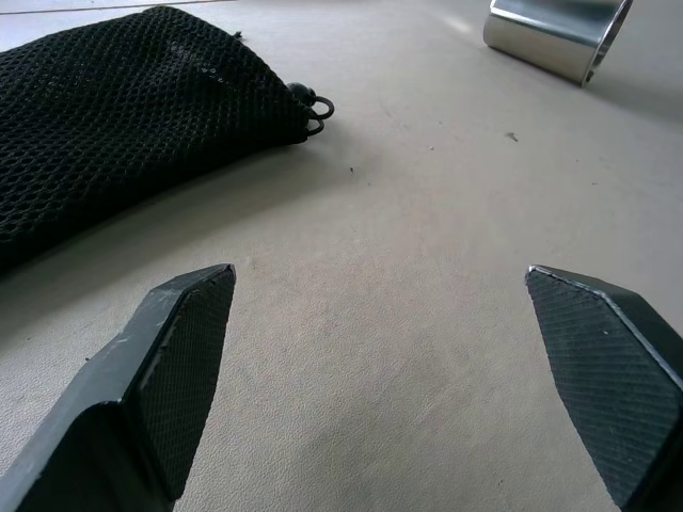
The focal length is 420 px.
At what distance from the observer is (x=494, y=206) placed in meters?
0.189

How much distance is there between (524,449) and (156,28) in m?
0.231

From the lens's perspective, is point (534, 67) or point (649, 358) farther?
point (534, 67)

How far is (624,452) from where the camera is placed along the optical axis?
6.6 cm

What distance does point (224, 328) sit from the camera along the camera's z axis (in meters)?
0.097

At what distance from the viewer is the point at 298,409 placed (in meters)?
0.121

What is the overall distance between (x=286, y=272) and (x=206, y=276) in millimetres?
67

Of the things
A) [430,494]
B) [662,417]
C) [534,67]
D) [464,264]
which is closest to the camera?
[662,417]

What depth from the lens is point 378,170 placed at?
0.196 m

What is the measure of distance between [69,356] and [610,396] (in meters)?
0.135

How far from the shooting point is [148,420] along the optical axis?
2.35 inches

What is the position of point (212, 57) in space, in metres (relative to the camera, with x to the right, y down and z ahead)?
(-0.060, -0.094, 0.195)

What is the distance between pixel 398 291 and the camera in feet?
0.500

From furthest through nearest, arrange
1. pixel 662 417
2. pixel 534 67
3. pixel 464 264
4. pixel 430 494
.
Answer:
pixel 534 67 → pixel 464 264 → pixel 430 494 → pixel 662 417

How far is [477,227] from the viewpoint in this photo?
0.587ft

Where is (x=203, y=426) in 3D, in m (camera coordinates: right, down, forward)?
(-0.027, 0.032, 0.080)

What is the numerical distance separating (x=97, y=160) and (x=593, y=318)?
0.534 ft

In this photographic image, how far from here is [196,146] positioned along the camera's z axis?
17.0cm

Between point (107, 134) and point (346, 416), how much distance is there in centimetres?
13.8

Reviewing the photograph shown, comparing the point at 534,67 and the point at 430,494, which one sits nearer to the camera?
the point at 430,494

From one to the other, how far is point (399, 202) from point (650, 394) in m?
0.132

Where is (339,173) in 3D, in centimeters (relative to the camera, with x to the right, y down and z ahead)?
(-0.1, -3.8, 19.1)

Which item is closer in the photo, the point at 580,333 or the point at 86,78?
the point at 580,333
